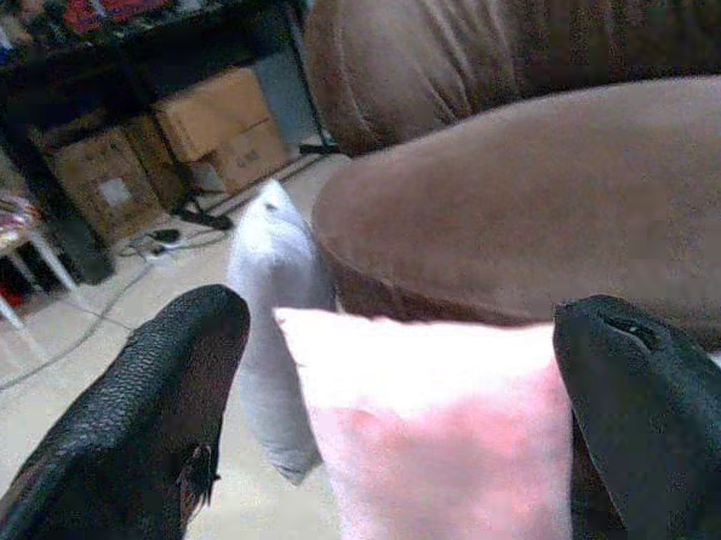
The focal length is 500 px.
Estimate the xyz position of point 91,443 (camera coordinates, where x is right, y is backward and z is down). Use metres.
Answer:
(-0.031, -0.056, 0.020)

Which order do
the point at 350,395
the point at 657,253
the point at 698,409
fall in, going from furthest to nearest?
the point at 350,395
the point at 657,253
the point at 698,409

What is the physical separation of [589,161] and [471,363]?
24.5 centimetres

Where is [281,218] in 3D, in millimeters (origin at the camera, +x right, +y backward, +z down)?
(-115, -715, -75)

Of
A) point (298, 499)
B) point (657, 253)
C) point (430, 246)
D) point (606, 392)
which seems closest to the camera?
point (606, 392)

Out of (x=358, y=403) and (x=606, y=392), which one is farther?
(x=358, y=403)

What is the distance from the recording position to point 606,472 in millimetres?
82

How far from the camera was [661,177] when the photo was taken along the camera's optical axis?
418 millimetres

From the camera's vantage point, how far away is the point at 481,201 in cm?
48.4

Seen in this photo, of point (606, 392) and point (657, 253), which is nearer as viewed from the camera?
point (606, 392)

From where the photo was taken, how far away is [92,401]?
6.0 centimetres

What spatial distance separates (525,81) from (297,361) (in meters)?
0.607

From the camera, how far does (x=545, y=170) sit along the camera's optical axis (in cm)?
48.3

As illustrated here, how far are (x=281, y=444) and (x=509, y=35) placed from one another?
2.380 ft

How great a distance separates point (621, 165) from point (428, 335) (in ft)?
0.795

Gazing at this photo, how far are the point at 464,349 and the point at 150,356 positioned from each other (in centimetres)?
32.9

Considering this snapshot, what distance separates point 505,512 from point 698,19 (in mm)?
670

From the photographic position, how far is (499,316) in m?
0.415

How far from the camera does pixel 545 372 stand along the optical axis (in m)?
0.341

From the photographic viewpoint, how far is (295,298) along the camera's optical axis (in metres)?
0.624

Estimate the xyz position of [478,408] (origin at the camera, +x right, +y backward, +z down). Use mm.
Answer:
(86, -357, 102)

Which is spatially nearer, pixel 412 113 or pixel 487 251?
pixel 487 251

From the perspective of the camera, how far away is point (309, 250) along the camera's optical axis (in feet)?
2.182
